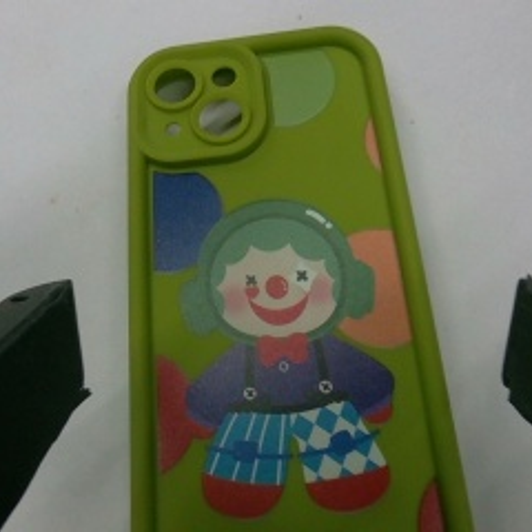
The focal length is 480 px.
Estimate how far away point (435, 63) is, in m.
0.158
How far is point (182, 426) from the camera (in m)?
0.126
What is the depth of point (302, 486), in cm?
11.9
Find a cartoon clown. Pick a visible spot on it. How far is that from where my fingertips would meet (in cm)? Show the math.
Where the fingertips would meet: pixel (296, 298), depth ≈ 11.4 cm
Cartoon clown: pixel (284, 400), depth ≈ 12.5 cm
Forward = object depth - fingertip depth = 12.5 - 11.4 = 1.1 cm
Right of the fingertips ≈ -0.2 cm
Down from the fingertips ≈ 2.7 cm
Distance = √(forward² + right² + down²) = √(1.1² + (-0.2)² + 2.7²) = 2.9 cm
